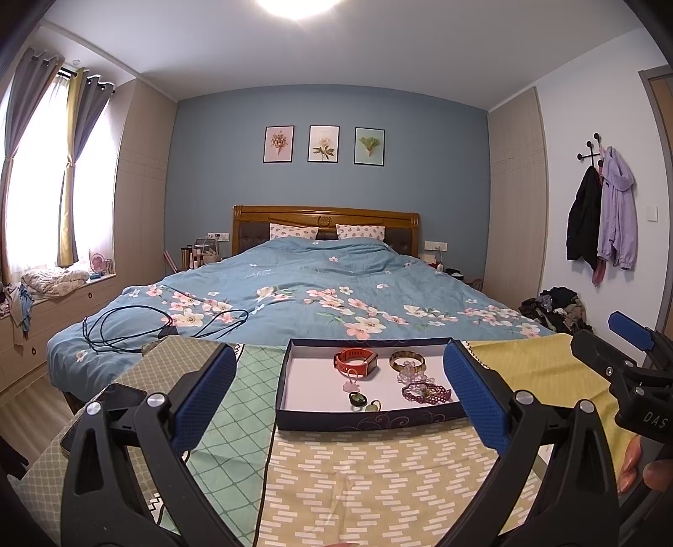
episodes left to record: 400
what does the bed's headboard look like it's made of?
brown wood, with darker padded-looking panels
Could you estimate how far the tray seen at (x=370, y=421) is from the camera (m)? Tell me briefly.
Roughly 0.26 meters from the viewpoint.
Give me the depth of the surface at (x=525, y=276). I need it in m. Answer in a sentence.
That's 1.90 meters.
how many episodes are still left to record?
there are 400 episodes left to record.
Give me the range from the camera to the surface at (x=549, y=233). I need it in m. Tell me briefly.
Looks like 1.58 meters.
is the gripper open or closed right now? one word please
open
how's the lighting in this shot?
bright, with ceiling light and daylight
